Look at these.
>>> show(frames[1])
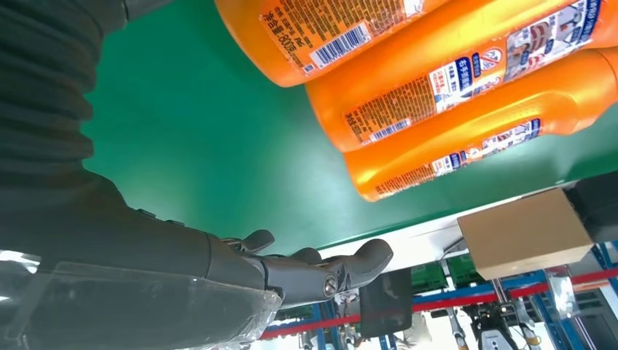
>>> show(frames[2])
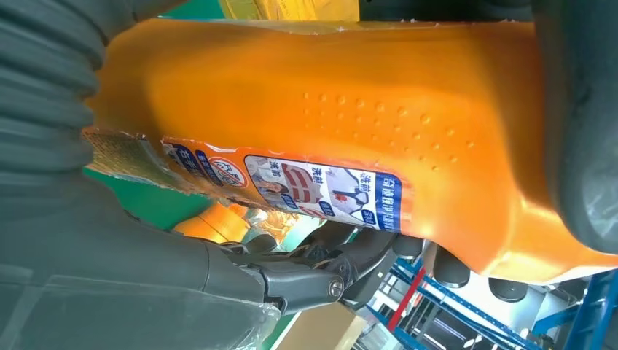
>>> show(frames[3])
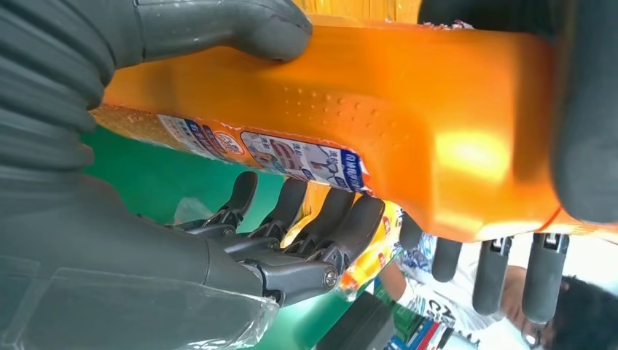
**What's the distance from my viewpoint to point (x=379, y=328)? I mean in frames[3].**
79.2 centimeters

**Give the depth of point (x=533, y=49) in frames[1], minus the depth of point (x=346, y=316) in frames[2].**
-62.1 centimeters

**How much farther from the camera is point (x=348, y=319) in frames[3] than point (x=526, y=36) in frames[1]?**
62.1 centimeters

